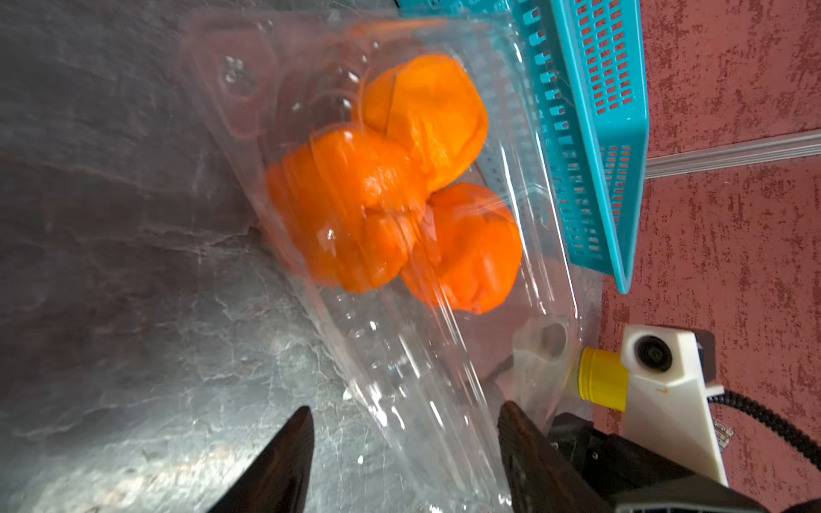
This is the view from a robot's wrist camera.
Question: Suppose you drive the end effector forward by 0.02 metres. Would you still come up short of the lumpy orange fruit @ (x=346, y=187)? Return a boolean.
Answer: true

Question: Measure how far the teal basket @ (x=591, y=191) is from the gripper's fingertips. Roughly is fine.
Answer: 0.20 metres

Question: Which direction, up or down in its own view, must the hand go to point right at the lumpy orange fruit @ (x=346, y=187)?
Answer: up

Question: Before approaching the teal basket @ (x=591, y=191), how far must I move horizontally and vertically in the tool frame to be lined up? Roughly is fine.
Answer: right by 0.13 metres, up by 0.03 metres

